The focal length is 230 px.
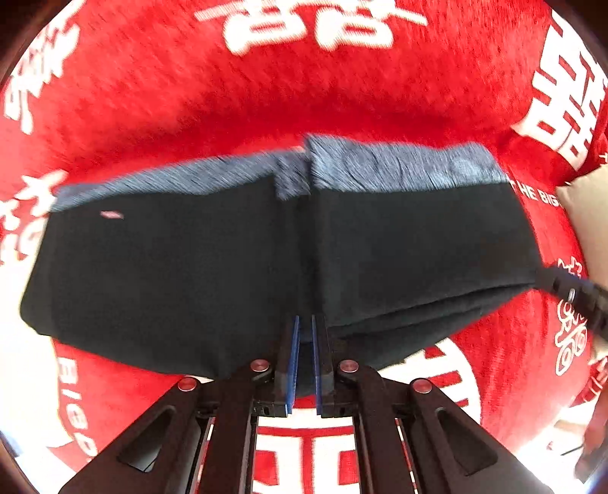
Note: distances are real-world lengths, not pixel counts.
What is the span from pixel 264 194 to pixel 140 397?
0.220m

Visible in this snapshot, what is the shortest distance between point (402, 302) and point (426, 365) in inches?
2.51

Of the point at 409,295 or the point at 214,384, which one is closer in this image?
the point at 214,384

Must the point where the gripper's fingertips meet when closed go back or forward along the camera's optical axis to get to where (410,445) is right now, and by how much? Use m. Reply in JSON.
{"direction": "back", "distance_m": 0.080}

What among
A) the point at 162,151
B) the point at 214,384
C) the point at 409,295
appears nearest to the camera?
the point at 214,384

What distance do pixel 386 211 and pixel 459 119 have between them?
0.214 meters

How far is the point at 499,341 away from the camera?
0.172 m

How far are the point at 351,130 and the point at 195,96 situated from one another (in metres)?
0.180

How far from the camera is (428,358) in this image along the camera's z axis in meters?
0.161

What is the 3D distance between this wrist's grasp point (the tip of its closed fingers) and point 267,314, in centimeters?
4.1

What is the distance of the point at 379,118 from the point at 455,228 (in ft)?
0.515

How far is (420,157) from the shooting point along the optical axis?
0.198 m

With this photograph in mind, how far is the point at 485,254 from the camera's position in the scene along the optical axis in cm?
17.0

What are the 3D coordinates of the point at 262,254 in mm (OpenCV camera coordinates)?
(-33, -3, 177)

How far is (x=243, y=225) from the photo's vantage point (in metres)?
0.188

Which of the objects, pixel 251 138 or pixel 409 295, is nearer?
pixel 409 295

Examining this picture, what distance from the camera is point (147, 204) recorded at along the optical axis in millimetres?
189

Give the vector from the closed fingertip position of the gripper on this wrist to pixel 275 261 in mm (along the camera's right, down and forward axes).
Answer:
(-22, -32, 43)

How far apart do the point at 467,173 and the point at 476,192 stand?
23 mm

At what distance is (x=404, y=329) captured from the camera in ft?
0.529

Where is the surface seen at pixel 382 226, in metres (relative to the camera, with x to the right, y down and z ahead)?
(0.059, -0.024, 0.175)

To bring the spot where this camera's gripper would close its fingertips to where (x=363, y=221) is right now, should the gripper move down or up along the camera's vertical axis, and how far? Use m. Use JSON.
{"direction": "up", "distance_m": 0.063}

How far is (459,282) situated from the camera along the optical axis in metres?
0.158

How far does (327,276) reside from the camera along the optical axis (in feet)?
0.514

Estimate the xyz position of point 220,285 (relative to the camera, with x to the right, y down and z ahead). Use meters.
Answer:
(-0.065, 0.021, 0.172)

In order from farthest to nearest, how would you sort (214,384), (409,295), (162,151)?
(162,151) > (409,295) > (214,384)
